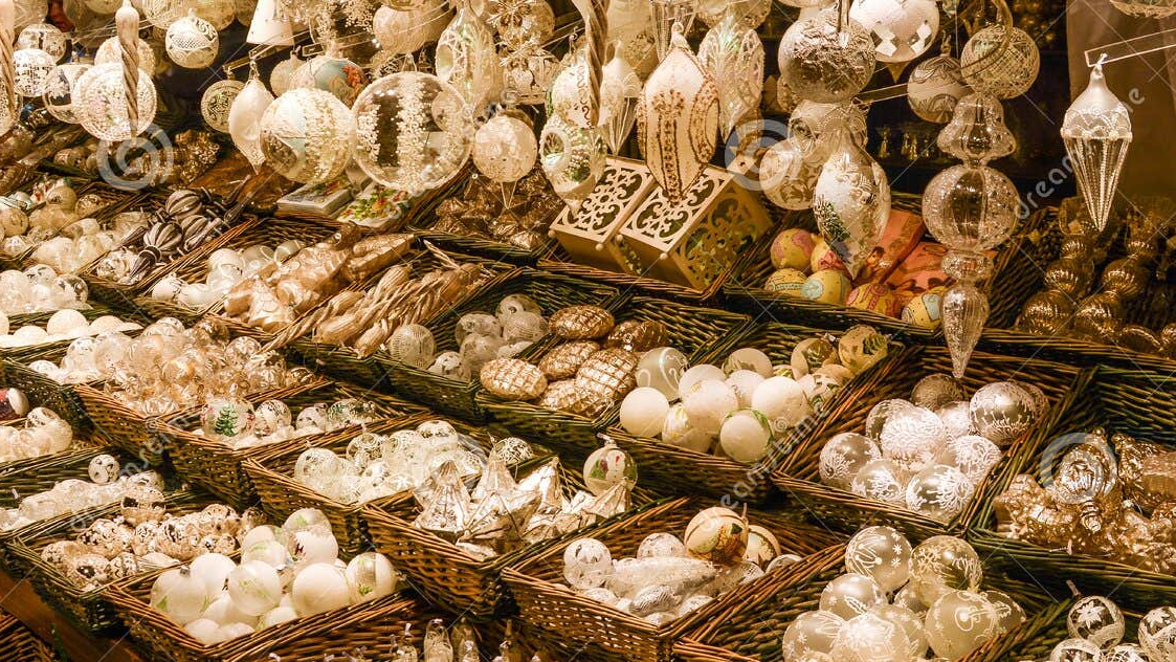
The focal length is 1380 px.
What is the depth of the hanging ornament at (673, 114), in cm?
176.5
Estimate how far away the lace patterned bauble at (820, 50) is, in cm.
166.2
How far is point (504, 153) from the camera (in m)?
2.127
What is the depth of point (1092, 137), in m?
1.675
